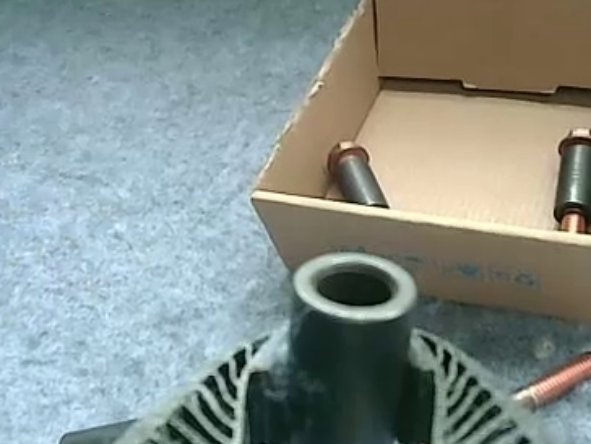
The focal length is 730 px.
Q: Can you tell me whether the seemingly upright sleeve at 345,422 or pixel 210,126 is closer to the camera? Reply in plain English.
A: The nearer one is the seemingly upright sleeve at 345,422.
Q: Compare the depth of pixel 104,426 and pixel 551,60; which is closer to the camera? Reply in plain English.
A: Pretty sure it's pixel 104,426.
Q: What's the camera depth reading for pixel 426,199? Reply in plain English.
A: 34 cm from the camera.
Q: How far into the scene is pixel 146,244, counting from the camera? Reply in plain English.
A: I'd say 38 cm.
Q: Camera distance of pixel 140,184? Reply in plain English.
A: Estimated at 41 cm.
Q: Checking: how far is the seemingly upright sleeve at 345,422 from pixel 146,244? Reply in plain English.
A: Roughly 28 cm in a straight line.
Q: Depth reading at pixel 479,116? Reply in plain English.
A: It's roughly 37 cm from the lens.
